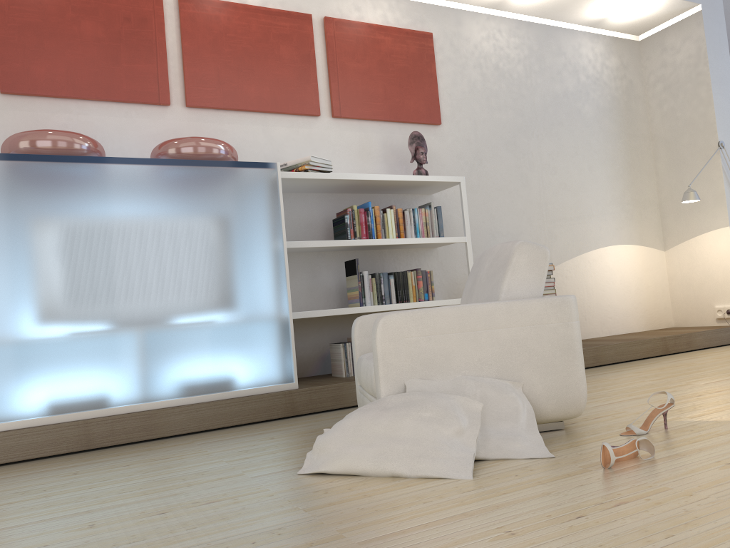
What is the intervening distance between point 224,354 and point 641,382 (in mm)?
2563

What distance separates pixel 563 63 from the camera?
20.1 ft

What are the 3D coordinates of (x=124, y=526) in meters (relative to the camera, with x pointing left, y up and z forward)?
(0.73, -0.77, 1.92)

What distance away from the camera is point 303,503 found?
1991mm

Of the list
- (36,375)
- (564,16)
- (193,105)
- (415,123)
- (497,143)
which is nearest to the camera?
(36,375)

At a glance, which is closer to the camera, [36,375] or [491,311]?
[491,311]

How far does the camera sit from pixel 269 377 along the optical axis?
12.3ft

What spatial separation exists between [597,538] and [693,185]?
5.63 meters

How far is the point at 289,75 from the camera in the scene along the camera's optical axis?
15.5 feet

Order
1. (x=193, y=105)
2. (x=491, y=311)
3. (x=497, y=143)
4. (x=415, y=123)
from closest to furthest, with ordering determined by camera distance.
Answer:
1. (x=491, y=311)
2. (x=193, y=105)
3. (x=415, y=123)
4. (x=497, y=143)

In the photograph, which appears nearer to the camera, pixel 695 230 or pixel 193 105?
pixel 193 105

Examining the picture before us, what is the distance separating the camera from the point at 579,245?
5.97m

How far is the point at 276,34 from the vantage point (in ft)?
15.4

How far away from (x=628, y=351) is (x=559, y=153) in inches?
78.1

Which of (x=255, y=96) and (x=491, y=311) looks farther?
(x=255, y=96)

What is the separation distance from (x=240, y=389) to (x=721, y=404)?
98.4 inches

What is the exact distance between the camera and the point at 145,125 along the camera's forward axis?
167 inches

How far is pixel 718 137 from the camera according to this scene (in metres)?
5.96

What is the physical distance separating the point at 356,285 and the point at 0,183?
2239 millimetres

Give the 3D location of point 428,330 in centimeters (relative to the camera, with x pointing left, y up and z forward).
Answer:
(-26, -23, 257)

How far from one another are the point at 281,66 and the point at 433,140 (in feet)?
4.64

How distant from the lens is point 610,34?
21.2 feet

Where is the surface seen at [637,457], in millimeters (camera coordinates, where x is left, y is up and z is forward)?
(-942, -632, 2184)
